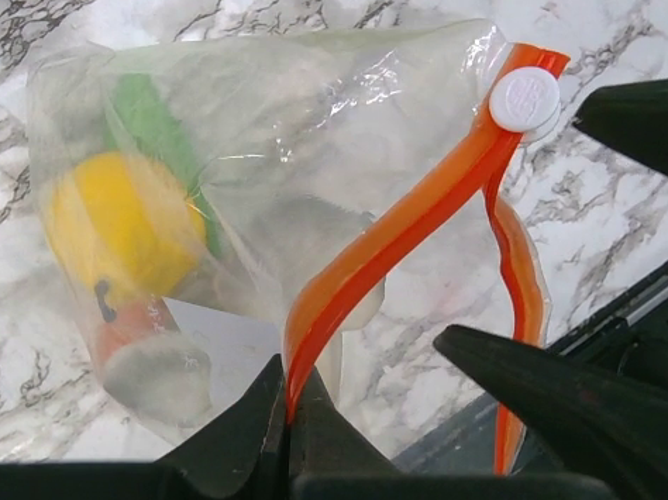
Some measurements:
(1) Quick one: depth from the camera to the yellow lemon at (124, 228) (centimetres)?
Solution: approximately 28.7 cm
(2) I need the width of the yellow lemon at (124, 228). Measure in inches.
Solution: approximately 3.1 in
